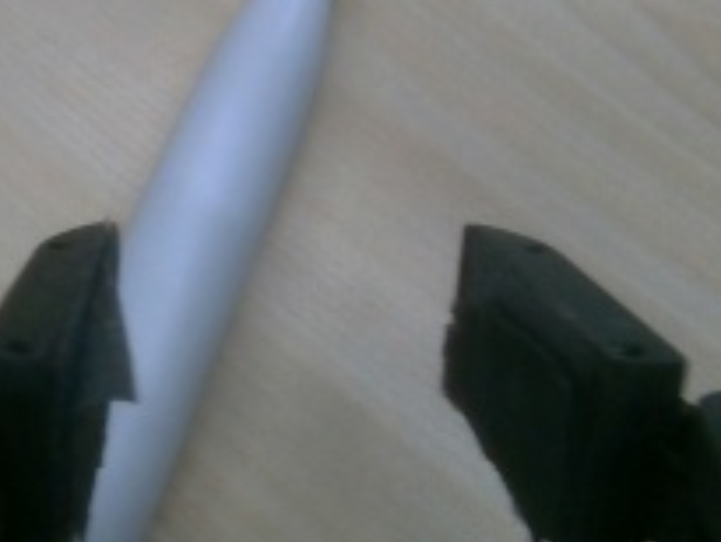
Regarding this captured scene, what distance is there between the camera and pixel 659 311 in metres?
0.17

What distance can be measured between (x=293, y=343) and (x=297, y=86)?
0.06m

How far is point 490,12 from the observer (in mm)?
189

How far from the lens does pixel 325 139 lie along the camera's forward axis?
0.573ft

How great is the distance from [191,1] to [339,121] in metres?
0.05

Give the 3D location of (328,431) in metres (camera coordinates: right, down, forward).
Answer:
(-0.007, 0.032, 0.158)

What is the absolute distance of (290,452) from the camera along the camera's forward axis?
156mm

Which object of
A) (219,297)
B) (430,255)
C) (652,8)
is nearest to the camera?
(219,297)

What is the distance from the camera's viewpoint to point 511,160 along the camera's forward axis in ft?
0.59

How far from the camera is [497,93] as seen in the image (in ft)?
0.60

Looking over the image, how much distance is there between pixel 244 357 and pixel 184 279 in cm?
2.3

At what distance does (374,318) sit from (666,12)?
10.4 cm

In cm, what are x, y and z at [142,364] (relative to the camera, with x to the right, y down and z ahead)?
(-4.1, 1.8, 14.1)

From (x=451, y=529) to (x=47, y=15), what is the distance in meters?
0.15

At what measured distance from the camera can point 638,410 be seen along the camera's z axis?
7.6 centimetres

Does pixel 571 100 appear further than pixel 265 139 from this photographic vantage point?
Yes

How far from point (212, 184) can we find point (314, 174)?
3.0cm

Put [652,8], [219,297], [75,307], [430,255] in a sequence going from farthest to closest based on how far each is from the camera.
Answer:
[652,8], [430,255], [219,297], [75,307]

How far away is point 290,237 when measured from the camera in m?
0.17

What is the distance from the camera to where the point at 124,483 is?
0.447ft

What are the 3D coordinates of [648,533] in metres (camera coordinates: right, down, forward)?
(0.027, 0.025, 0.081)

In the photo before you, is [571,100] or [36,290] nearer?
[36,290]

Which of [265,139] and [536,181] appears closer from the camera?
[265,139]
